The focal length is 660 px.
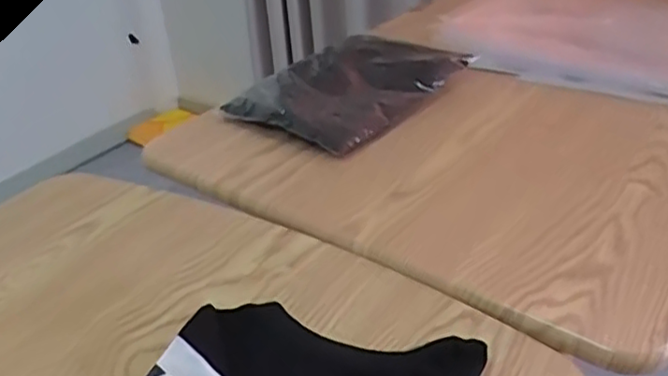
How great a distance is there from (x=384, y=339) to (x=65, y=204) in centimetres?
38.1

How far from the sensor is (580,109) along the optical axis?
0.849 metres

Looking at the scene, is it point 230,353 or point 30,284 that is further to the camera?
point 30,284

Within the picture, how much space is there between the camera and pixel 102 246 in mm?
628

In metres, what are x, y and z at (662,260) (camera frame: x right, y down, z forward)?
(0.292, 0.064, 0.588)

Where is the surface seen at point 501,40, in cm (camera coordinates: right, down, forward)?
(23.1, -20.3, 91.2)

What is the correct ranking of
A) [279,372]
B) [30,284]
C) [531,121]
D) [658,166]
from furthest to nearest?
[531,121]
[658,166]
[30,284]
[279,372]

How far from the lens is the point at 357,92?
818 mm

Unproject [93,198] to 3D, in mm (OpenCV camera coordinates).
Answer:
(-253, 11, 696)

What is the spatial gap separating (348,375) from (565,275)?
0.697ft

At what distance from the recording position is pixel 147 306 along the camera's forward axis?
552 mm

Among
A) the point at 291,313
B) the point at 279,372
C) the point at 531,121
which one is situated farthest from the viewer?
the point at 531,121

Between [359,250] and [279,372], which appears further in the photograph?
[359,250]

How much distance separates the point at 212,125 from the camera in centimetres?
81.4

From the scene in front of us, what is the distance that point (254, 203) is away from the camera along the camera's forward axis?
673 millimetres

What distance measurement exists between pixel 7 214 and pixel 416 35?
631 mm

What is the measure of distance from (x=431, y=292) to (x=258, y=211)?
8.17 inches

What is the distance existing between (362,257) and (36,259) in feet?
1.004

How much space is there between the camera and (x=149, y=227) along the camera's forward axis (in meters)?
0.653

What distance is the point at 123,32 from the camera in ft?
7.809

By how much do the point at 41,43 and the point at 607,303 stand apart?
7.504ft

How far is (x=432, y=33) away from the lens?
0.991 metres

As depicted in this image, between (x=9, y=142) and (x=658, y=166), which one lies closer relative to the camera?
(x=658, y=166)
